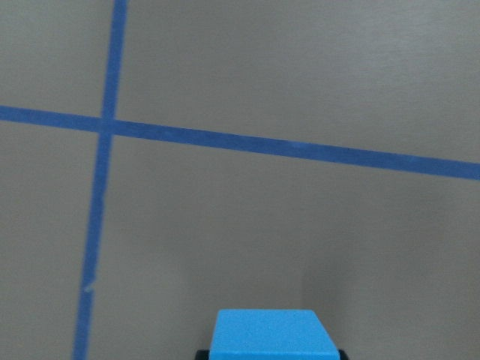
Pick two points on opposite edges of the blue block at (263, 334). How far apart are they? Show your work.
Real size ≈ 4.8 cm
Edge pixels: (214, 334), (328, 334)
Size in pixels = 328 - 214 = 114 px
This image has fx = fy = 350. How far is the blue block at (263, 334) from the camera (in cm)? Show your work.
Depth = focal length × real size / size in pixels = 350 × 4.8 / 114 = 14.7 cm
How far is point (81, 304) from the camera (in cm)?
22.2
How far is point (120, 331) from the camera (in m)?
0.217
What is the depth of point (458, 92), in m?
0.206
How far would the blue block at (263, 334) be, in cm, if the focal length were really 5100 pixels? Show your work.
Depth = focal length × real size / size in pixels = 5100 × 4.8 / 114 = 214.7 cm
